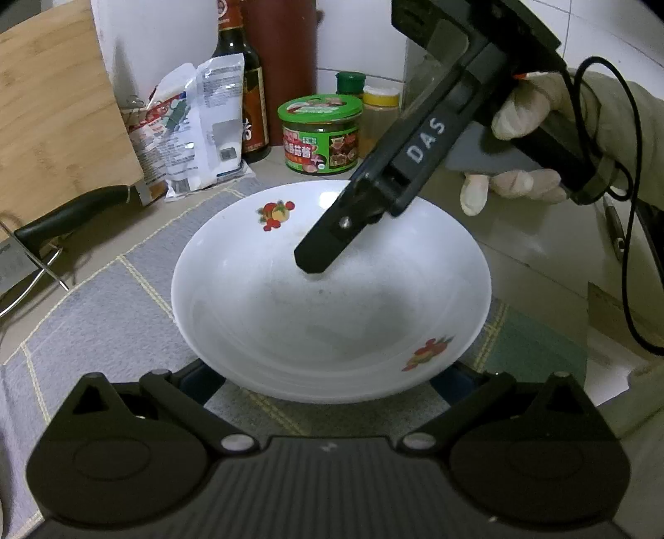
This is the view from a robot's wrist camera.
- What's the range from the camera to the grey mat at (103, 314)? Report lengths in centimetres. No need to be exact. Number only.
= 21
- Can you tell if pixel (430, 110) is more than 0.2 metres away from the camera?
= No
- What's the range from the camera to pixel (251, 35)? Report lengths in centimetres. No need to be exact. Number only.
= 29
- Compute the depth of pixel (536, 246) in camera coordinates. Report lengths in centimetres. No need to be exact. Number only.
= 28
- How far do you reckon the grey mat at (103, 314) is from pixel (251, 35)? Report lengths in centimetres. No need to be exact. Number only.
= 36
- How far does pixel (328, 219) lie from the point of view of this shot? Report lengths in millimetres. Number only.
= 134
